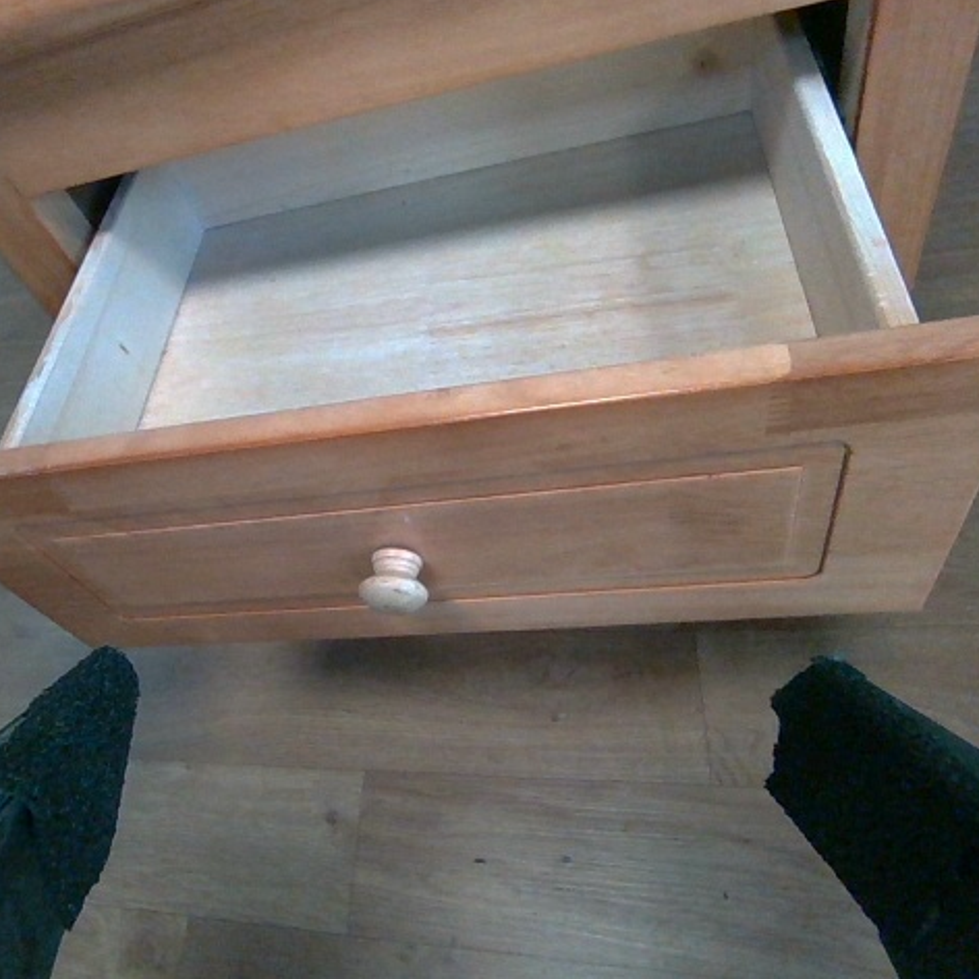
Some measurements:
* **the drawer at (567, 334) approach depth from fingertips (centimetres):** 30
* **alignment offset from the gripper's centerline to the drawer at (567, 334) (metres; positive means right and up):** [0.08, -0.06]
